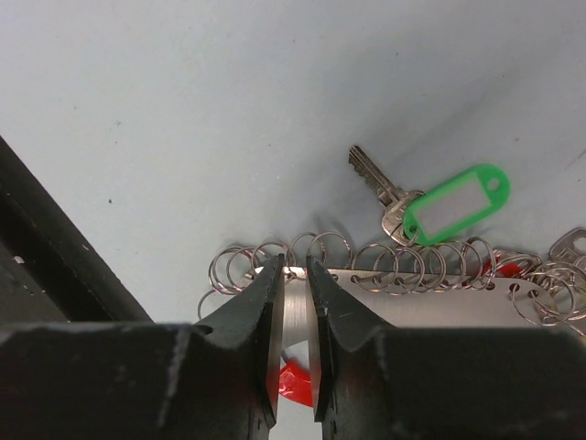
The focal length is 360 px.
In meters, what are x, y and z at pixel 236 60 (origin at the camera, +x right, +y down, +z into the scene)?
(-0.027, -0.071, 0.158)

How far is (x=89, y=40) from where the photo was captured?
0.164 metres

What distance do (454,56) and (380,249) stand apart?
89 millimetres

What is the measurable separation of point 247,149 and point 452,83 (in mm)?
94

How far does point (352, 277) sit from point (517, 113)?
10.1 centimetres

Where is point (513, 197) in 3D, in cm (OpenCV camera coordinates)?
(9.6, -1.1, 15.8)

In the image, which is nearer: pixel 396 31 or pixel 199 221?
pixel 396 31

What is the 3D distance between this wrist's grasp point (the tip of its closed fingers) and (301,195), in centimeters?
3.6

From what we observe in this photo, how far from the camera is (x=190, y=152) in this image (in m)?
0.172

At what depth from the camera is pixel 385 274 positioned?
0.172 meters

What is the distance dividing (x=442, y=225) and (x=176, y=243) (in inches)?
5.19

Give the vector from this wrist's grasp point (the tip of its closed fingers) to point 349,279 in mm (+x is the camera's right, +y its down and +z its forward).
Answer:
(27, 11, 26)

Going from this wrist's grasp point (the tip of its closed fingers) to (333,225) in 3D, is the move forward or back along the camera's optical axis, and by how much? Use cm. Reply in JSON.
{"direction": "forward", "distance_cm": 2.3}

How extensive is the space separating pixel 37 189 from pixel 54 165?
0.098 ft

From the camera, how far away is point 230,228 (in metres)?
0.179

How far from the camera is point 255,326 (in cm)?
7.6

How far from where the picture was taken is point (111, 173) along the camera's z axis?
7.09 inches

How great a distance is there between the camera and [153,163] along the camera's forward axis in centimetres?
17.6

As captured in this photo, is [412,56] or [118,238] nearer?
[412,56]

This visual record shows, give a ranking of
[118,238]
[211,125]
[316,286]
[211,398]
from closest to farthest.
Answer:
[211,398] → [316,286] → [211,125] → [118,238]

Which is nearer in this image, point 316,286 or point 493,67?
point 316,286

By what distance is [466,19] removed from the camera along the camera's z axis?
0.142 m

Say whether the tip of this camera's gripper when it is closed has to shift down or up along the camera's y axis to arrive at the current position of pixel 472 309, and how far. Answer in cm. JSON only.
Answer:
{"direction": "down", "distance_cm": 2.6}

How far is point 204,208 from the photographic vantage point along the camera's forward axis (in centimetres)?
17.8

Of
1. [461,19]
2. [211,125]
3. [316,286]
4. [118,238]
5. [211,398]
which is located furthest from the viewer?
[118,238]

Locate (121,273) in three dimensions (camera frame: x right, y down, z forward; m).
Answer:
(-0.096, 0.028, 0.195)

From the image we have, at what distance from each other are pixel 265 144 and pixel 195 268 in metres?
0.075
